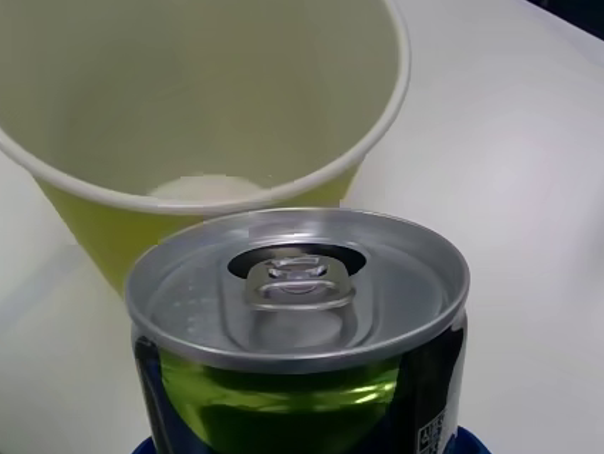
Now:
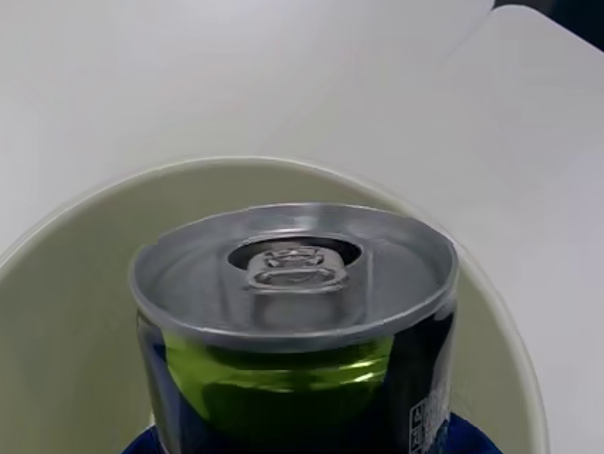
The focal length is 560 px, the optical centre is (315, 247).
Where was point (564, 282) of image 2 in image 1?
[465, 137]
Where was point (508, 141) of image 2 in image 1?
[415, 41]
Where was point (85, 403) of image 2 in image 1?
[73, 132]
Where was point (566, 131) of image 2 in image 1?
[462, 35]
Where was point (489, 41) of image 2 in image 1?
out of view
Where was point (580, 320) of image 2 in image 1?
[479, 164]
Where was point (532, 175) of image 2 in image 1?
[436, 64]
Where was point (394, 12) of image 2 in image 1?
out of view
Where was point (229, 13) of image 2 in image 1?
out of view
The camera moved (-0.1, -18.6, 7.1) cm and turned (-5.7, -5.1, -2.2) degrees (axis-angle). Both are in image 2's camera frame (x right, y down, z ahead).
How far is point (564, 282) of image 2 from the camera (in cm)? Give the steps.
Match in image 1: (465, 137)
Lens distortion: small
Without the rotation = (465, 137) rotated by (5.7, 5.1, 2.2) degrees = (530, 81)
Disparity in y = 81 - 282 = -201 px
Pixels from centre = 81 - 247 = -166 px
Depth = (focal length × move down - pixels from centre × move ahead) / disparity = (560 × (-18.6) - (-166) × 7.1) / (-201) = (-10416 - (-1178.6)) / (-201) = -9237.4 / (-201) = 46.0 cm
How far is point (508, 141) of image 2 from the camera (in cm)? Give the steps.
Match in image 1: (415, 41)
Lens distortion: small
Without the rotation = (415, 41) rotated by (5.7, 5.1, 2.2) degrees = (483, -25)
Disparity in y = -25 - 141 = -166 px
Pixels from centre = -25 - 247 = -272 px
Depth = (focal length × move down - pixels from centre × move ahead) / disparity = (560 × (-18.6) - (-272) × 7.1) / (-166) = (-10416 - (-1931.2)) / (-166) = -8484.8 / (-166) = 51.1 cm
